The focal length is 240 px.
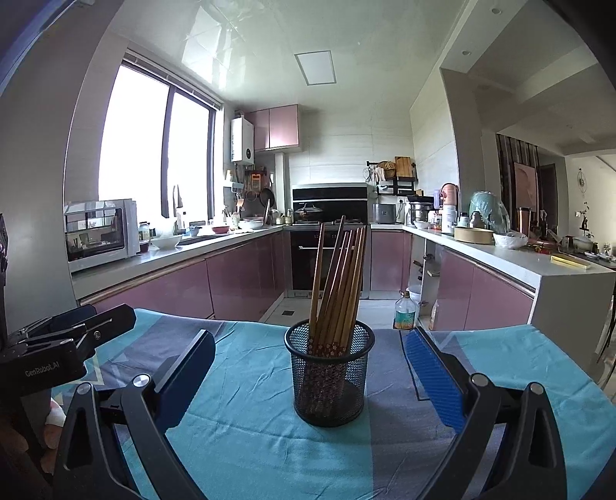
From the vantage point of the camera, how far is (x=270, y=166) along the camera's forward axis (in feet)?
9.44

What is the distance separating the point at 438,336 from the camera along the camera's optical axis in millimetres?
358

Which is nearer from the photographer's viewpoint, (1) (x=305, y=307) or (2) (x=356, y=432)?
(2) (x=356, y=432)

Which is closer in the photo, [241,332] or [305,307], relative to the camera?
[241,332]

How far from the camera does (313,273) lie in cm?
255.1

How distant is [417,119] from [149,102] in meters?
2.72

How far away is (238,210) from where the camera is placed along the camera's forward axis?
2.40 m

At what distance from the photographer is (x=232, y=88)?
184.3cm

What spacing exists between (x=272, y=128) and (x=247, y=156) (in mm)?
500

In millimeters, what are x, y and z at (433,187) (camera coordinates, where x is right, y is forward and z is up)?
(1259, 2069, 798)

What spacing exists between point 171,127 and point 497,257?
234.4cm

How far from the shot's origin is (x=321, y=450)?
0.591 feet

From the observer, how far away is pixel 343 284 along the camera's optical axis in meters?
0.27

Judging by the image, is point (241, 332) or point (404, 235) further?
point (404, 235)

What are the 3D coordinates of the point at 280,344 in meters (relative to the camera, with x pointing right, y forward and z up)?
(-0.048, 0.383, -0.131)

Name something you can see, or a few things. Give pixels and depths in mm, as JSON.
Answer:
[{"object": "cup", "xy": [329, 379], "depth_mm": 199}]

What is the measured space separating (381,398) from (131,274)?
2.690 ft

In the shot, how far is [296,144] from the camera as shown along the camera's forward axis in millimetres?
2543
